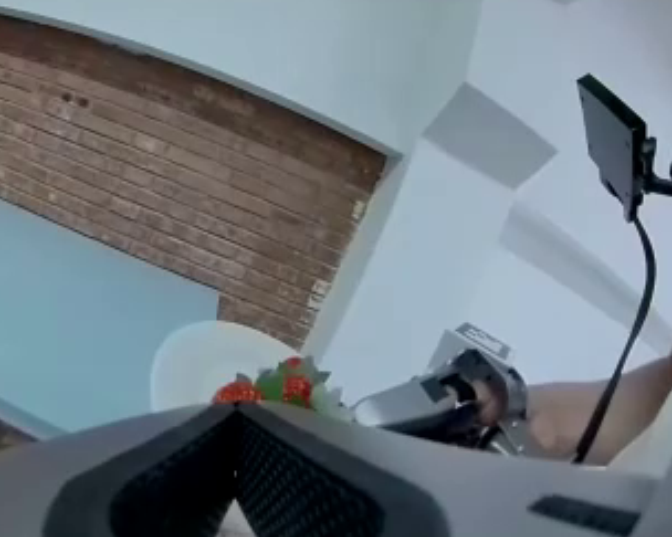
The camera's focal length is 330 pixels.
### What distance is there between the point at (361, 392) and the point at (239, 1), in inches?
approx. 51.8 inches

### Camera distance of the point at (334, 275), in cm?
approx. 123.6 centimetres

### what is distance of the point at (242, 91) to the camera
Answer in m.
approx. 0.995 metres

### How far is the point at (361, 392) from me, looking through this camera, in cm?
approx. 113.0 centimetres

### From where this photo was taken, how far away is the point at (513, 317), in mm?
approx. 1426 millimetres

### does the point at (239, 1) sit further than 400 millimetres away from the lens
yes

